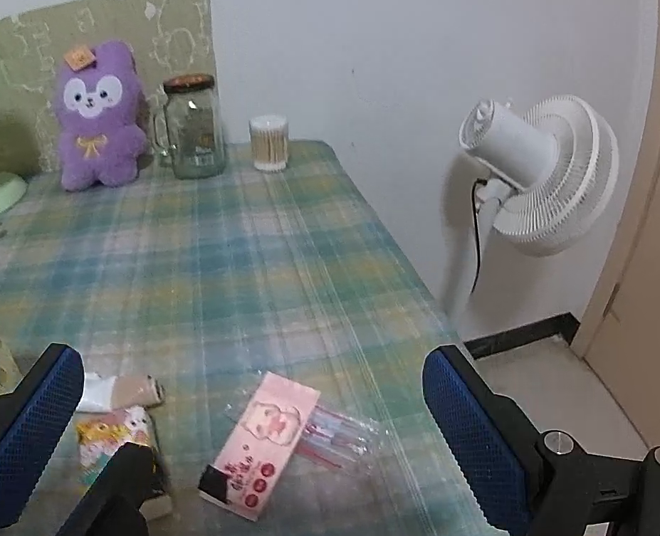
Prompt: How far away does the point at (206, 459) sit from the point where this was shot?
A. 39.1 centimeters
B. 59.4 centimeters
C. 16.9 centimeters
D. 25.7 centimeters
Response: D

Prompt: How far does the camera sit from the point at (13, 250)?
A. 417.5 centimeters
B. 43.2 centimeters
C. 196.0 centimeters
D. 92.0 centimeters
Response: B

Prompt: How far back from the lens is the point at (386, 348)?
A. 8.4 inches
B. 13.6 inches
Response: B

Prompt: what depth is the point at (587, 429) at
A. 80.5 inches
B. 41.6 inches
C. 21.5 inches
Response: B

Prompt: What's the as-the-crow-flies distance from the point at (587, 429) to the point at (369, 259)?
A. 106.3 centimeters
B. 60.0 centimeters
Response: A

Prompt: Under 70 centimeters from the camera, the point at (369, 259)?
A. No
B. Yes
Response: B

